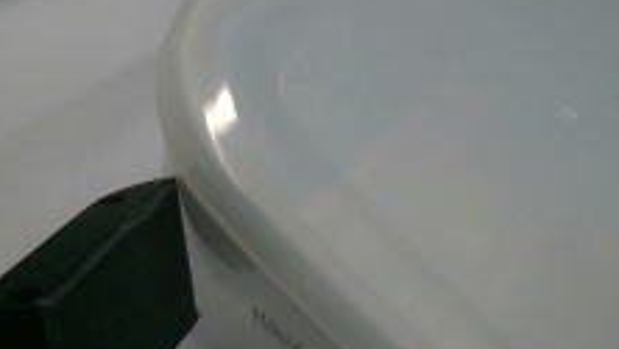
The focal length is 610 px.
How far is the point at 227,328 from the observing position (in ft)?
0.378

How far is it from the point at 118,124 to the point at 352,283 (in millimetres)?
101

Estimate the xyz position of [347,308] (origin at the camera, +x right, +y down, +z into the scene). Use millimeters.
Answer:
(6, 20, 91)

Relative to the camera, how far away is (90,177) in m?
0.159

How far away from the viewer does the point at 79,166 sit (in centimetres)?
16.0

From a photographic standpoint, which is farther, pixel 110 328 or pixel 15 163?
pixel 15 163

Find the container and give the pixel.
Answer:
(453, 174)

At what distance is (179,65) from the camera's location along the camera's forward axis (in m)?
0.103

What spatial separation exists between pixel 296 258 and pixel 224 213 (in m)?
0.013

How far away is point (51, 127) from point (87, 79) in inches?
0.75

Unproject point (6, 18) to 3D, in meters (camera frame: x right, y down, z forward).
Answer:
(-0.082, -0.042, 0.182)

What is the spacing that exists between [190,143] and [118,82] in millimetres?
90

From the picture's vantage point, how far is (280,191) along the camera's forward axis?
0.097 meters

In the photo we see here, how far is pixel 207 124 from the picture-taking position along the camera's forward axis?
98mm

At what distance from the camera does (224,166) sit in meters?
0.095

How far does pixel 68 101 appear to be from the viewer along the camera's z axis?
0.560 ft
